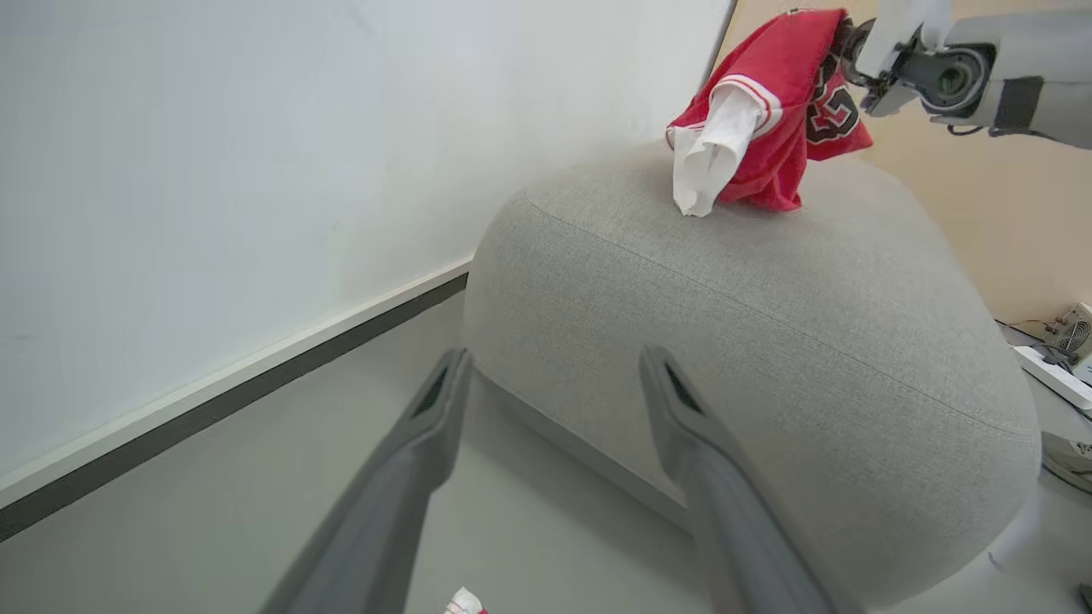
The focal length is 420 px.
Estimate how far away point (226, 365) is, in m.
0.492
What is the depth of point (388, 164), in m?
0.555
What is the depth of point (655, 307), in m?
0.379
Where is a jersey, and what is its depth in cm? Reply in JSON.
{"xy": [782, 65], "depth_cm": 36.8}
